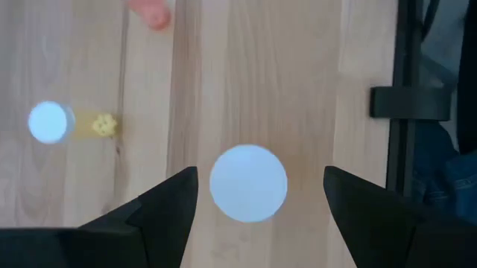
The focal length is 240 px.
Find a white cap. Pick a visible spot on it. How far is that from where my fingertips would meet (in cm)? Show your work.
Where the fingertips would meet: pixel (262, 178), depth ≈ 11.0 cm
White cap: pixel (247, 174), depth ≈ 13.9 cm
Forward = object depth - fingertip depth = 13.9 - 11.0 = 2.9 cm
Right of the fingertips ≈ -0.6 cm
Down from the fingertips ≈ 0.3 cm
Straight-line distance = √(forward² + right² + down²) = √(2.9² + (-0.6)² + 0.3²) = 3.0 cm
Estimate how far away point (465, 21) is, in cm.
18.2
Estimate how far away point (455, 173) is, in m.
0.193
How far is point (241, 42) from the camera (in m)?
0.201
